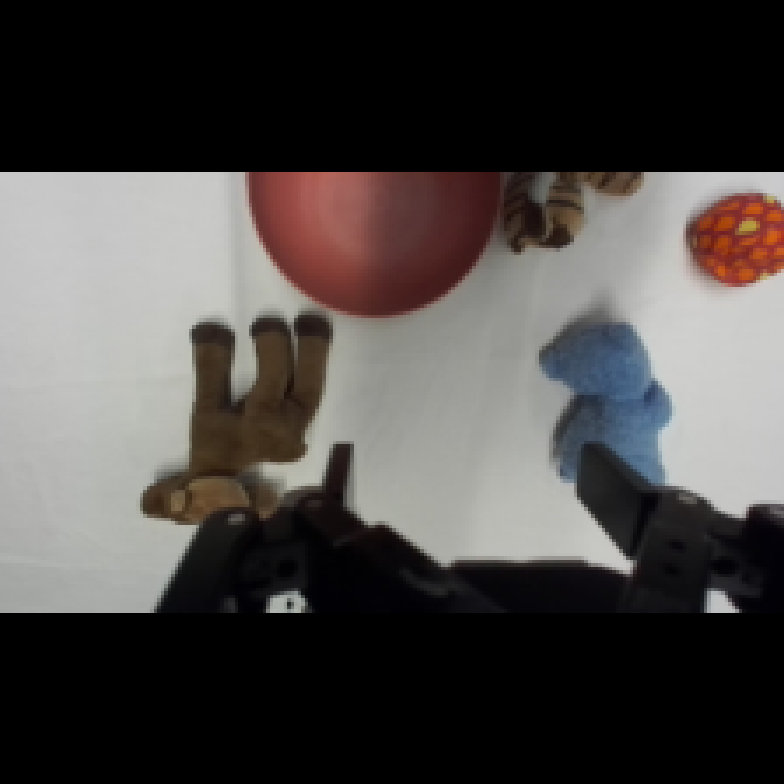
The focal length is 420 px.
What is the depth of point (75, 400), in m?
0.417
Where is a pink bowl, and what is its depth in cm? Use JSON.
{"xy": [358, 243], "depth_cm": 35.8}
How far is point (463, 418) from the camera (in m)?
0.411
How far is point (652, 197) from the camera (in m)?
0.344
